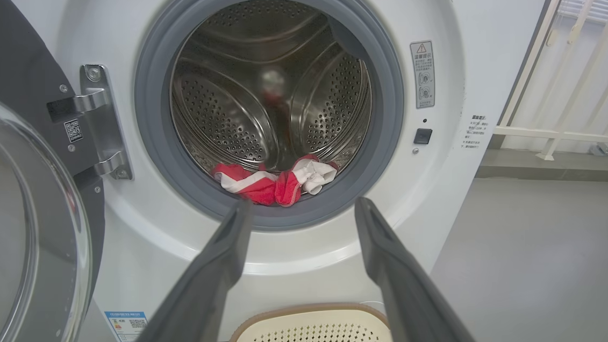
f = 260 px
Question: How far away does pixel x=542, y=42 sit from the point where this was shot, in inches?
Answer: 49.3 inches

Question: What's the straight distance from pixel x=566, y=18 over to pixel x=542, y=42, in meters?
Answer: 0.135 meters

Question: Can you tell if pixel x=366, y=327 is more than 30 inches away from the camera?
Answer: No

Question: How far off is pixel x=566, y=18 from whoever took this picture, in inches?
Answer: 46.8 inches

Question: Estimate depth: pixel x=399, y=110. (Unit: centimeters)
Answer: 34.6 centimeters

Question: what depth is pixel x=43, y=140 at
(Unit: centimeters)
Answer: 15.3 centimeters

